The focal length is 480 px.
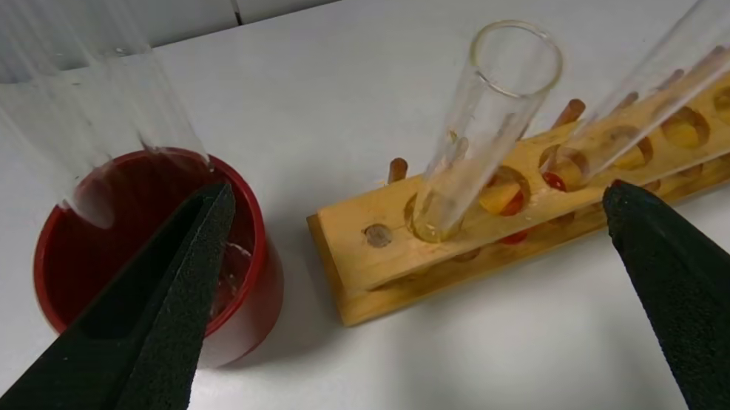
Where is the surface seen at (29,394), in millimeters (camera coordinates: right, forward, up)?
(-46, 67, -26)

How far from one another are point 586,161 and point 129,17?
0.27 m

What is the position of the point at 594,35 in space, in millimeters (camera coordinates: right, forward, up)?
(162, 331, 119)

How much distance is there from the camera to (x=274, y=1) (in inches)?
12.82

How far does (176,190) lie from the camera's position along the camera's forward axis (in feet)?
0.66

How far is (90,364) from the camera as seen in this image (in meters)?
0.07

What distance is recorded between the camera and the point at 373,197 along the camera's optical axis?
0.18 metres

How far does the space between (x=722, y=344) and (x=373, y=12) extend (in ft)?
1.02

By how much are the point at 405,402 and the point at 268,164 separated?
6.13 inches

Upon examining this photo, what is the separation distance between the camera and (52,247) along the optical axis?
6.95 inches

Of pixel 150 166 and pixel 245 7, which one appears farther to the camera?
pixel 245 7

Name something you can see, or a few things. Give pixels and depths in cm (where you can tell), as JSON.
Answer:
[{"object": "yellow tube", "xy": [495, 111]}, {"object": "wider clear tube", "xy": [58, 80]}, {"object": "dark red cup", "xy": [252, 303], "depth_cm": 18.2}, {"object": "red tube", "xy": [688, 58], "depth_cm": 12.3}]

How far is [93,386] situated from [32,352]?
0.752 feet

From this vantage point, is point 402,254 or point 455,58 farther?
point 455,58

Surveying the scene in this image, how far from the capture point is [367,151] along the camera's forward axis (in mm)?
293

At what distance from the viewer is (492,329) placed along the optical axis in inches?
9.91

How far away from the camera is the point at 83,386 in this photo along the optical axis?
0.07 meters
